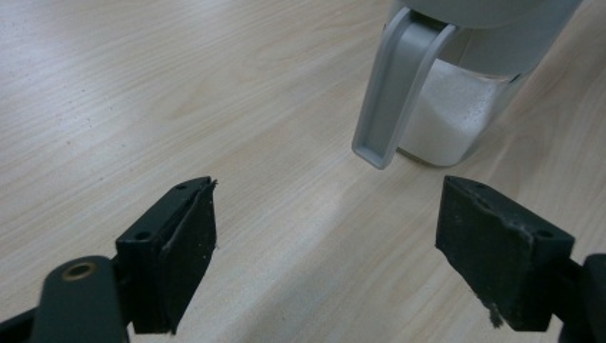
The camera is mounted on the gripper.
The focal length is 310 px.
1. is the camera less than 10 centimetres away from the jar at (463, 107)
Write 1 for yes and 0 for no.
0
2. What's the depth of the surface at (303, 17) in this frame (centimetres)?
approx. 30.2 centimetres
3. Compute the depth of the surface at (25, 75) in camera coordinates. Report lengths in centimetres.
approx. 23.3 centimetres
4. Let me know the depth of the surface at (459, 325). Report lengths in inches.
approx. 5.4 inches
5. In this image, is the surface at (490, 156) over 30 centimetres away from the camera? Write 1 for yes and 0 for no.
0
